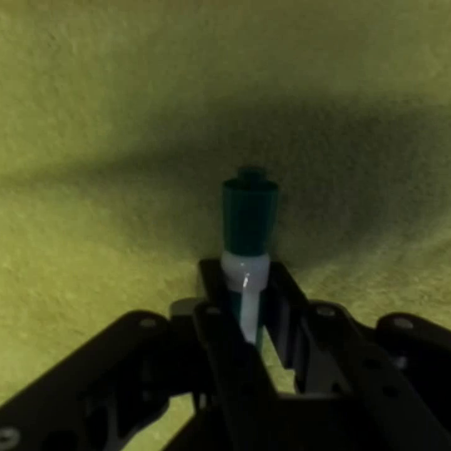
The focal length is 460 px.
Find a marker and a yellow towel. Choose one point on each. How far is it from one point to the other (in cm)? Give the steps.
Marker: at (248, 190), depth ≈ 15.1 cm
Yellow towel: at (17, 133), depth ≈ 16.2 cm
Gap across the image ≈ 8.2 cm
Depth gap = 16.2 - 15.1 = 1.1 cm
Total distance = √(gap across the image² + depth gap²) = √(8.2² + 1.1²) = 8.3 cm
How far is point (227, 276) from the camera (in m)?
0.16
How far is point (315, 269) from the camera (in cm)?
17.5
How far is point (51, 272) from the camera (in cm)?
17.8
